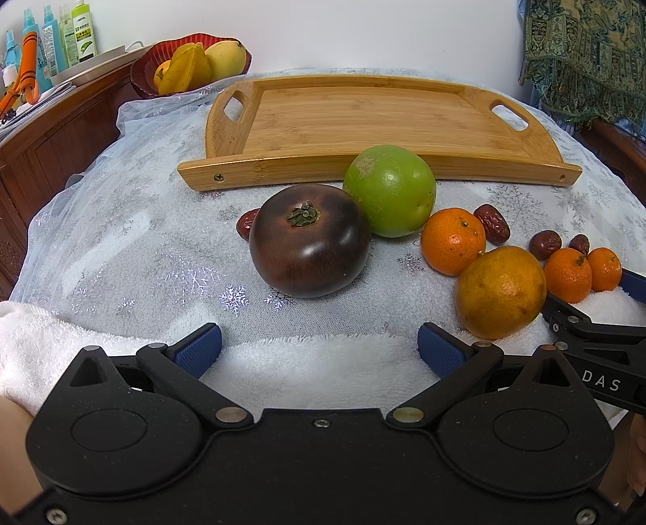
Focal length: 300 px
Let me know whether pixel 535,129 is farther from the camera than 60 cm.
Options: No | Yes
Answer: No
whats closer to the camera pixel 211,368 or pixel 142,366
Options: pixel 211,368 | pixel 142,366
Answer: pixel 142,366
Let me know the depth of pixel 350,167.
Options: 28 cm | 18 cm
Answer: 18 cm
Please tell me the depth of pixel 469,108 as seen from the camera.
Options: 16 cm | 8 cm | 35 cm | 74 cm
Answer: 35 cm
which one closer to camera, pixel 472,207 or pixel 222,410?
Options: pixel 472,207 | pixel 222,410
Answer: pixel 222,410
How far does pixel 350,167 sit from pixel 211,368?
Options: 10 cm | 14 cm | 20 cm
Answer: 14 cm
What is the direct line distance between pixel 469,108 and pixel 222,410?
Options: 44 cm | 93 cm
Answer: 44 cm
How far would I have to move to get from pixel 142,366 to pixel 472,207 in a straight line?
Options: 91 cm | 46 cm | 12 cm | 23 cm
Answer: 23 cm
